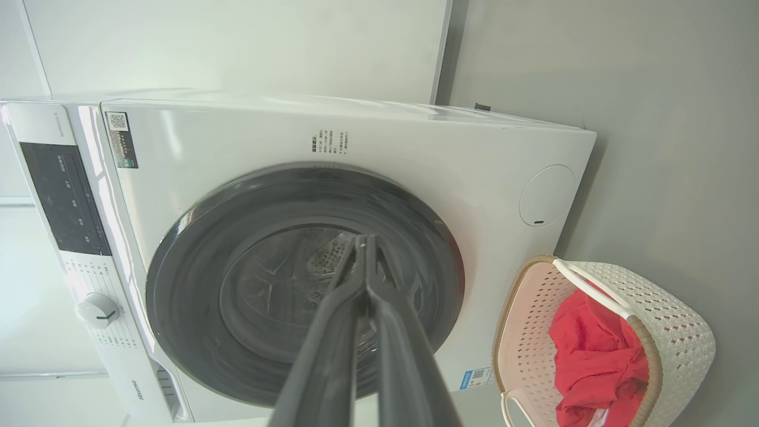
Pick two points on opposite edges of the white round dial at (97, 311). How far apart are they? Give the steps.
Physical size ~ 5.6 cm
Endpoints: (85, 297), (109, 324)
Size in pixels = sqrt((109 - 85)**2 + (324 - 297)**2) = 36 px
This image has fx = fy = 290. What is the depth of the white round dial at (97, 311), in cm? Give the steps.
Depth = focal length * physical size / size in pixels = 290 * 5.6 / 36 = 45.1 cm
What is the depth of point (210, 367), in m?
0.479
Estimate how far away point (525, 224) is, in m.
0.511
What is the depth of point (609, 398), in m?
0.389
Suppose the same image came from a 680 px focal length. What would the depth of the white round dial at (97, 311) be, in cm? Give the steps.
Depth = focal length * physical size / size in pixels = 680 * 5.6 / 36 = 105.8 cm
